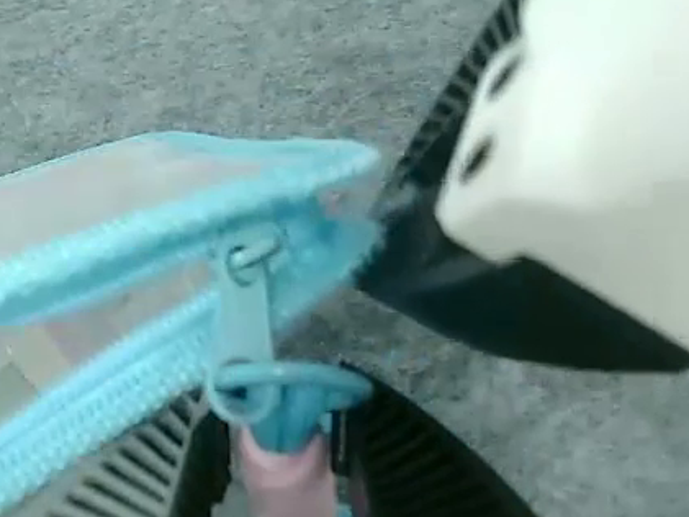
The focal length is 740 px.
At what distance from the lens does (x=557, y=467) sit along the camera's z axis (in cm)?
19.1

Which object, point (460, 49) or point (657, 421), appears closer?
point (657, 421)

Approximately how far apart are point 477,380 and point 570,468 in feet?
0.11

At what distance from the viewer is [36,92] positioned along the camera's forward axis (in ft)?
0.97

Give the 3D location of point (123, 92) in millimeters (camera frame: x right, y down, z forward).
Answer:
(-88, -66, 290)

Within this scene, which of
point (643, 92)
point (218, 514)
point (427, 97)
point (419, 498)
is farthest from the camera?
point (427, 97)

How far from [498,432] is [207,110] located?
0.16m

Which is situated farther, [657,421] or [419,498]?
[657,421]

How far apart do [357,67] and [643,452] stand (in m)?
0.17

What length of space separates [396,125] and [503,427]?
11.5 cm

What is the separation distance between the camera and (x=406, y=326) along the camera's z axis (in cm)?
21.8

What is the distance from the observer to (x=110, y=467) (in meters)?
0.09

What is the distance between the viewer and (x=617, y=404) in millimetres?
199

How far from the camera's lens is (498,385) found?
0.672ft

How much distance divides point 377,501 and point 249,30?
0.818 feet

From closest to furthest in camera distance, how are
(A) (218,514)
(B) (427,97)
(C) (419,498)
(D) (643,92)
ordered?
(D) (643,92) < (C) (419,498) < (A) (218,514) < (B) (427,97)

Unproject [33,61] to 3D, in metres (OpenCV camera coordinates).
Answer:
(-0.131, -0.083, 0.307)

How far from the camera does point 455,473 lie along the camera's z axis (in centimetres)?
9.3

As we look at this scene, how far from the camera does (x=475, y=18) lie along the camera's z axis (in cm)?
29.0

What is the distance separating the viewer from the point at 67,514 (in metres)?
0.08

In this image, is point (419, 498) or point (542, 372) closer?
point (419, 498)

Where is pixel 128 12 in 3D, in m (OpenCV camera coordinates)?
(-0.094, -0.107, 0.319)
